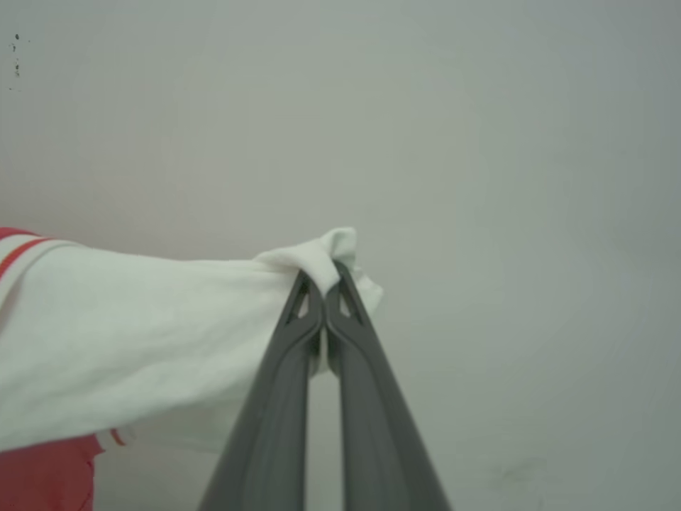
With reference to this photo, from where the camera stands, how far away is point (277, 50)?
301 mm

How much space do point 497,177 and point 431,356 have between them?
0.222 meters

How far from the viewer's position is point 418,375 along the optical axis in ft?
1.439

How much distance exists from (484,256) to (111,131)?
40.1 cm

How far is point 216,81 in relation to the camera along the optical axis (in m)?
0.302

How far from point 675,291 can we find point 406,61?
0.464 m

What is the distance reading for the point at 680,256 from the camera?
17.44 inches

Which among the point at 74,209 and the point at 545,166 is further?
the point at 545,166

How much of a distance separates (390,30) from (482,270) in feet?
0.873

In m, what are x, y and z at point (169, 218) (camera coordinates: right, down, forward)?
(-0.169, -0.037, 0.331)

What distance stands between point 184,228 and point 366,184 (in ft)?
0.618

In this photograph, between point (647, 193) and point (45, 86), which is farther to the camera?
point (647, 193)

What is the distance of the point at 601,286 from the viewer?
0.439 metres

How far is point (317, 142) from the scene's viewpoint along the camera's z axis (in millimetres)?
333

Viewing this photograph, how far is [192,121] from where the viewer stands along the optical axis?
0.309 meters

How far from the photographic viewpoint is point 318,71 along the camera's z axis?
313 millimetres

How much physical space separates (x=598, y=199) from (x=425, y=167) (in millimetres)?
204

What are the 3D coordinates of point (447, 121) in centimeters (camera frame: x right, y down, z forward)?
(10.4, -13.3, 34.4)

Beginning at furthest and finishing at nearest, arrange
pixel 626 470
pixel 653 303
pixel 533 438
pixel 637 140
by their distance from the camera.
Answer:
pixel 626 470, pixel 533 438, pixel 653 303, pixel 637 140

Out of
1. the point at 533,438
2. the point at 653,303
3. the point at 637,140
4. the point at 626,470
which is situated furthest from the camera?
the point at 626,470

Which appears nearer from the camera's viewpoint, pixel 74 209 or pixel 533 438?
pixel 74 209

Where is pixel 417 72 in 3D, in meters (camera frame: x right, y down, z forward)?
(0.072, -0.172, 0.326)

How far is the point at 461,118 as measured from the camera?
346mm
